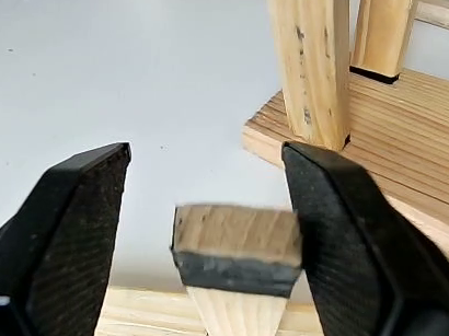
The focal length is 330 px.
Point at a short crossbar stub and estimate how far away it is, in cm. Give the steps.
Pixel: (234, 267)
Endpoints: (179, 273), (296, 282)
Apparent span = √((296 − 179)² + (282 − 273)²) = 117 px
True span ≈ 2.8 cm
Depth = focal length × true span ÷ apparent span = 330 × 2.8 ÷ 117 = 7.9 cm
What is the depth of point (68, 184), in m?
0.069
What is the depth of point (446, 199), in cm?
18.3
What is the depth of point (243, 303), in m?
0.090
